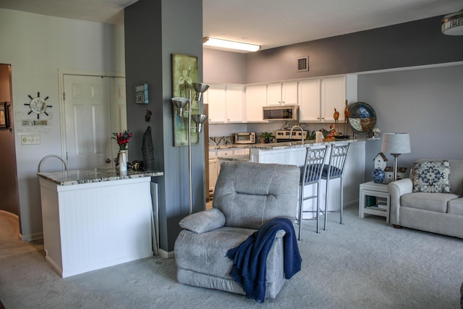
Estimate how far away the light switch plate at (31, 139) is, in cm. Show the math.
Edges: (20, 140), (40, 139)
Real span ≈ 23.6 cm
Apparent span = √((40 - 20)² + (140 - 139)²) = 20 px
Focal length ≈ 380 px
Distance = focal length × real span / apparent span = 380 × 23.6 / 20 = 448.4 cm
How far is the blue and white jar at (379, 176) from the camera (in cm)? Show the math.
Edges: (378, 168), (378, 183)
Real span ≈ 20.8 cm
Apparent span = 183 - 168 = 15 px
Distance = focal length × real span / apparent span = 380 × 20.8 / 15 = 526.9 cm
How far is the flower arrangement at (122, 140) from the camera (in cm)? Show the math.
Edges: (111, 137), (131, 137)
Real span ≈ 21.3 cm
Apparent span = 131 - 111 = 20 px
Distance = focal length × real span / apparent span = 380 × 21.3 / 20 = 404.7 cm
